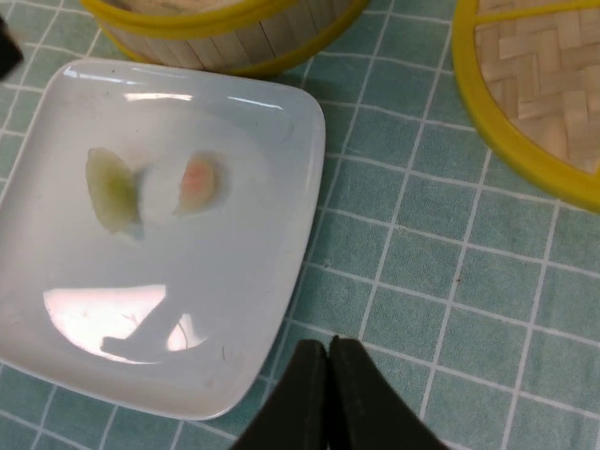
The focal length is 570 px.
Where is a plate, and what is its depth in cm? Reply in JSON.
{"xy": [145, 263], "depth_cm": 40.1}
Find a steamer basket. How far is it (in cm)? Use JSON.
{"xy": [227, 43], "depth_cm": 39.0}
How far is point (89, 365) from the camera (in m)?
0.388
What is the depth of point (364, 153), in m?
0.389
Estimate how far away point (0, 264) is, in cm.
42.0
